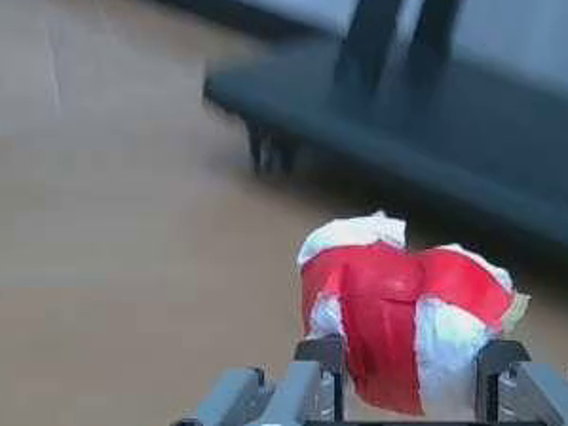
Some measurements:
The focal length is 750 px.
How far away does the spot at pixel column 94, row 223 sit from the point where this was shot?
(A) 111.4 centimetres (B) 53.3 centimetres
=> B
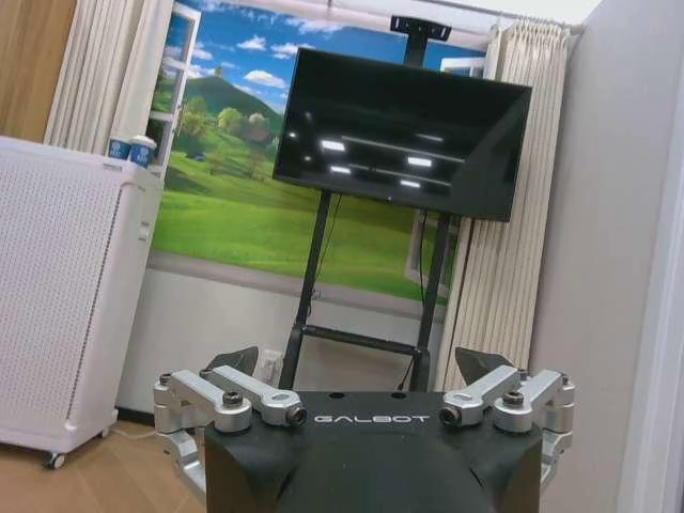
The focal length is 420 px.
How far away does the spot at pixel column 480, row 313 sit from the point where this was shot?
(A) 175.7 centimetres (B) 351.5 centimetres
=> A
